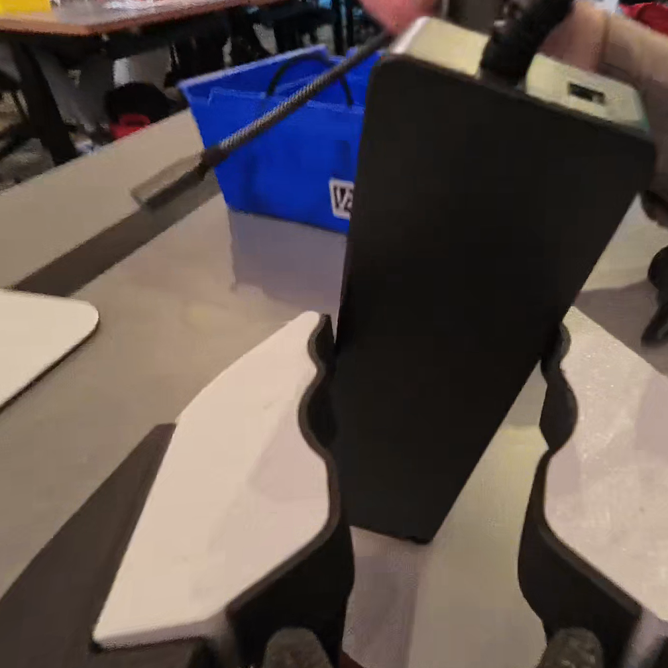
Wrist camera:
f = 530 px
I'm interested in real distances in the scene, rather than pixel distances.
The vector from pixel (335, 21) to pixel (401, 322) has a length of 523.3 cm.
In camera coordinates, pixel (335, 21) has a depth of 466.3 cm.
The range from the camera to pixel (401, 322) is 12.0 cm.
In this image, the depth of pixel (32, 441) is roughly 29.2 cm.
